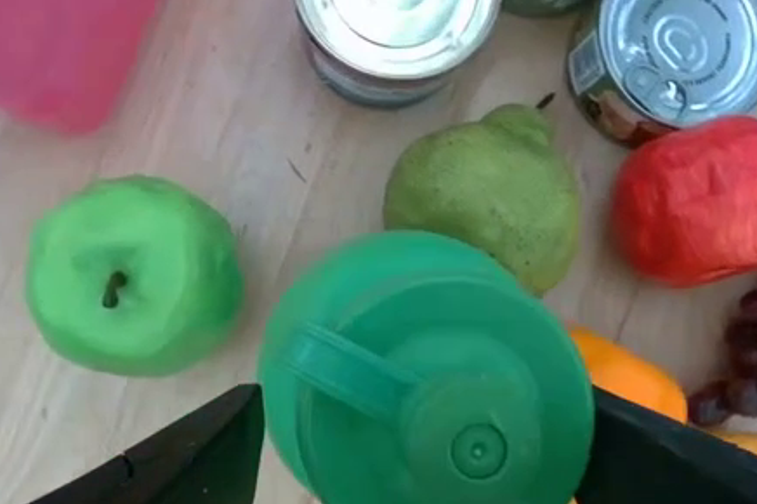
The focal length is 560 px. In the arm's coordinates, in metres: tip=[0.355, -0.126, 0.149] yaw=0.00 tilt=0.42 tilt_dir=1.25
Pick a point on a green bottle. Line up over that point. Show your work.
Green bottle: pixel (427, 391)
Going straight down, the gripper lands at: (405, 400)
Offset right in the picture ≈ -0.004 m
Offset up in the picture ≈ 0.005 m
Picture right, in the arm's axes = (cos(yaw), sin(yaw)) = (cos(0.00), sin(0.00)) = (1.000, 0.000)
Picture up, in the arm's axes = (-sin(yaw), cos(yaw)) = (0.000, 1.000)
Move = offset right × picture right + offset up × picture up = -0.004 × (1.000, 0.000) + 0.005 × (0.000, 1.000) = (-0.004, 0.005) m
Target = tip + move = (0.355, -0.126) + (-0.004, 0.005) = (0.351, -0.121) m
Distance to move = √((-0.004)² + 0.005²) = 0.006 m
Already lined up (within 0.02 m)? 0.006 < 0.02, so yes
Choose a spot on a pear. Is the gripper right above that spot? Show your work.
Pear: pixel (483, 181)
Going straight down, the gripper lands at: (405, 400)
Offset right in the picture ≈ 0.047 m
Offset up in the picture ≈ 0.066 m
Picture right, in the arm's axes = (cos(yaw), sin(yaw)) = (cos(0.00), sin(0.00)) = (1.000, 0.000)
Picture up, in the arm's axes = (-sin(yaw), cos(yaw)) = (0.000, 1.000)
Move = offset right × picture right + offset up × picture up = 0.047 × (1.000, 0.000) + 0.066 × (0.000, 1.000) = (0.047, 0.066) m
Target = tip + move = (0.355, -0.126) + (0.047, 0.066) = (0.402, -0.060) m
Distance to move = √(0.047² + 0.066²) = 0.081 m
Lined up (within 0.02 m)? 0.081 ≥ 0.02, so no
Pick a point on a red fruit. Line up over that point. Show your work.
Red fruit: pixel (712, 202)
Going straight down, the gripper lands at: (405, 400)
Offset right in the picture ≈ 0.136 m
Offset up in the picture ≈ 0.061 m
Picture right, in the arm's axes = (cos(yaw), sin(yaw)) = (cos(0.00), sin(0.00)) = (1.000, 0.000)
Picture up, in the arm's axes = (-sin(yaw), cos(yaw)) = (0.000, 1.000)
Move = offset right × picture right + offset up × picture up = 0.136 × (1.000, 0.000) + 0.061 × (0.000, 1.000) = (0.136, 0.061) m
Target = tip + move = (0.355, -0.126) + (0.136, 0.061) = (0.491, -0.065) m
Distance to move = √(0.136² + 0.061²) = 0.149 m
Already lined up (within 0.02 m)? 0.149 ≥ 0.02, so no
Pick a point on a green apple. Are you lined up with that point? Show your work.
Green apple: pixel (132, 296)
Going straight down, the gripper lands at: (405, 400)
Offset right in the picture ≈ -0.073 m
Offset up in the picture ≈ 0.025 m
Picture right, in the arm's axes = (cos(yaw), sin(yaw)) = (cos(0.00), sin(0.00)) = (1.000, 0.000)
Picture up, in the arm's axes = (-sin(yaw), cos(yaw)) = (0.000, 1.000)
Move = offset right × picture right + offset up × picture up = -0.073 × (1.000, 0.000) + 0.025 × (0.000, 1.000) = (-0.073, 0.025) m
Target = tip + move = (0.355, -0.126) + (-0.073, 0.025) = (0.282, -0.101) m
Distance to move = √((-0.073)² + 0.025²) = 0.077 m
Lined up (within 0.02 m)? 0.077 ≥ 0.02, so no
